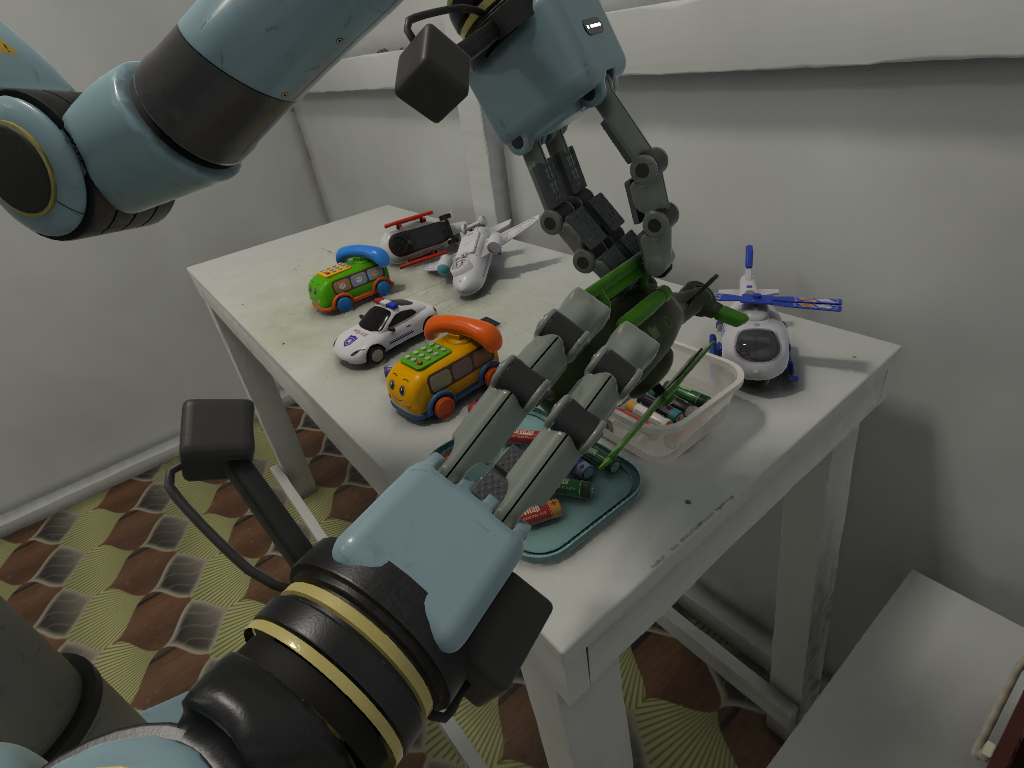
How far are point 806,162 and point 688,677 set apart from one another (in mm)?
929

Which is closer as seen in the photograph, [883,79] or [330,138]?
[883,79]

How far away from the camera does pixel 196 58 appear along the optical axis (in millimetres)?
305

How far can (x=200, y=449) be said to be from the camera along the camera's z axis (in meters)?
0.189

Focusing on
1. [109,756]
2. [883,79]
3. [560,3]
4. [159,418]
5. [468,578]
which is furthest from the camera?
[159,418]

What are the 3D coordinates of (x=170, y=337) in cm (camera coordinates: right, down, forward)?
(-113.6, -15.5, 181.0)

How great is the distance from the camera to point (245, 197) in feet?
5.907

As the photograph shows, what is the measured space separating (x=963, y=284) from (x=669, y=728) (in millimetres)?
860

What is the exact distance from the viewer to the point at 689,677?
105.5 cm

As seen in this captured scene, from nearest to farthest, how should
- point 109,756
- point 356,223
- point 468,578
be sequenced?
point 109,756
point 468,578
point 356,223

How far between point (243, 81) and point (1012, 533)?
34.48 inches

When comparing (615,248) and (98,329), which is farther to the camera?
(98,329)

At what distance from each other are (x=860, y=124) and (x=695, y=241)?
25.3 cm

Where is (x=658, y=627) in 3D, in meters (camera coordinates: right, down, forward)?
(0.309, 0.514, 1.149)

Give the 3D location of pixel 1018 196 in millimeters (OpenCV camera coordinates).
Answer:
(469, -174, 504)

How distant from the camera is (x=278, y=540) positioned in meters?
0.189

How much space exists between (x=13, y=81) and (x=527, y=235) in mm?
833

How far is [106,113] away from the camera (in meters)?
0.328

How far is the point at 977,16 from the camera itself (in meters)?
0.442

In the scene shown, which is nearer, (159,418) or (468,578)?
(468,578)

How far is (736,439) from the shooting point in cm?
49.9

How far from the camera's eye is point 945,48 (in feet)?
1.529

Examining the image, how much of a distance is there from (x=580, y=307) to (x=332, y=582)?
0.464 feet
